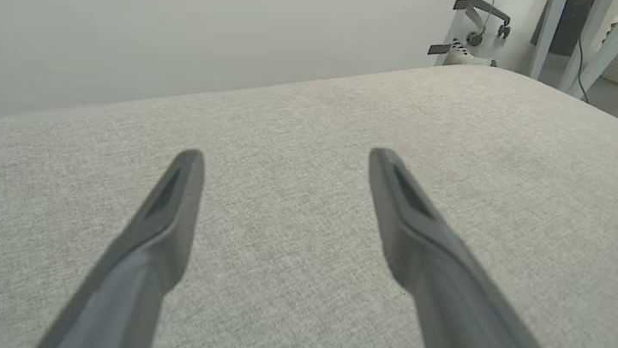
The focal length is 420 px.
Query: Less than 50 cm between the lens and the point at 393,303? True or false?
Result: True
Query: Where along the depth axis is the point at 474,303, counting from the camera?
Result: Approx. 6.9 cm
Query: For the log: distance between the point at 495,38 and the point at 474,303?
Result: Approx. 221.9 cm
